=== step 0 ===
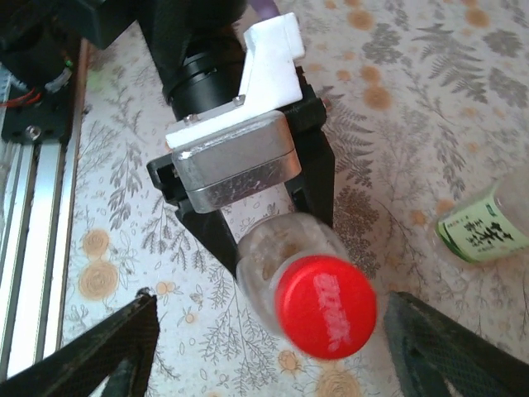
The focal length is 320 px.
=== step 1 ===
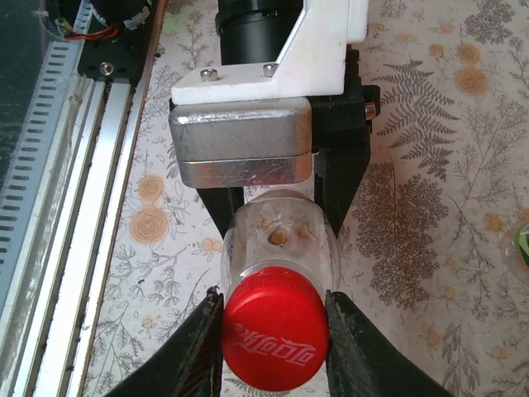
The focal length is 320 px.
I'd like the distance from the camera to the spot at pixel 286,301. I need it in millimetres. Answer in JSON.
{"estimate_mm": 85}
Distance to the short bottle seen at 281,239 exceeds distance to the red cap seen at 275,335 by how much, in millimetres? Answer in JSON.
{"estimate_mm": 31}
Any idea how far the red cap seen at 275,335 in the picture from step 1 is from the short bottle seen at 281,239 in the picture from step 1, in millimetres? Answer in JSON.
{"estimate_mm": 38}
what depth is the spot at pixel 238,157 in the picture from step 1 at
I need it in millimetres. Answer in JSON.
{"estimate_mm": 94}
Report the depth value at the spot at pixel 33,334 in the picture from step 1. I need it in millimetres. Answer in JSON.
{"estimate_mm": 301}
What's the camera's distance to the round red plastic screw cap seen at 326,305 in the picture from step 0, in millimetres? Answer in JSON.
{"estimate_mm": 90}
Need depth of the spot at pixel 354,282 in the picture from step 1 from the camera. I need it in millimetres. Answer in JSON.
{"estimate_mm": 321}
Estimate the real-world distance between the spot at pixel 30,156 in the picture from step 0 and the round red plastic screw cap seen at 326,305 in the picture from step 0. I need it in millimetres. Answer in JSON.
{"estimate_mm": 411}
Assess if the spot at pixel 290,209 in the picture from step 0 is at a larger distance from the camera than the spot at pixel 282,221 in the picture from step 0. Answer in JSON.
{"estimate": true}
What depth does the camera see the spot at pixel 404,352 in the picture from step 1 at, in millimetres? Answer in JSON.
{"estimate_mm": 304}
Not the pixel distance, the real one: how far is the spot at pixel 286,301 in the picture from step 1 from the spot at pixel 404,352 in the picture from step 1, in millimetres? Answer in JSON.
{"estimate_mm": 278}
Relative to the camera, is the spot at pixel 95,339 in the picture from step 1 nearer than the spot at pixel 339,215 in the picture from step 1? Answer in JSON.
{"estimate": false}
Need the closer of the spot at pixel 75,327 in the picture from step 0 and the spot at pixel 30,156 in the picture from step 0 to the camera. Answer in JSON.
{"estimate": "spot at pixel 75,327 in the picture from step 0"}
